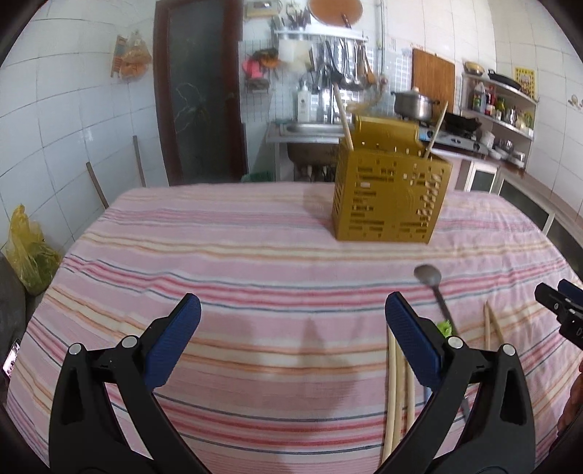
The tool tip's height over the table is 3.2 inches.
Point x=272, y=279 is 0.0 inches above the table.
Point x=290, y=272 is 0.0 inches above the table.
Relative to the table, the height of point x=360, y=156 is 4.6 inches.
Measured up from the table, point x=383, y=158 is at 4.6 inches.
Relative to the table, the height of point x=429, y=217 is 1.7 inches.
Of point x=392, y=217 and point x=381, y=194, point x=381, y=194 is higher.
